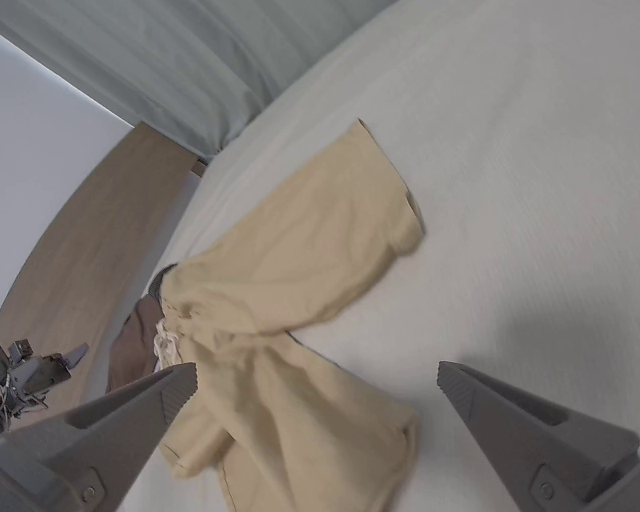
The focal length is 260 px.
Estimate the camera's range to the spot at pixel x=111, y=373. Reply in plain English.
About 18 in from the camera.
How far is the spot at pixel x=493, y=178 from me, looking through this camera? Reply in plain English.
Roughly 6 in.
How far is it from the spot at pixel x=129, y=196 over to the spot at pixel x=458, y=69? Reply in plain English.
About 50 in apart.
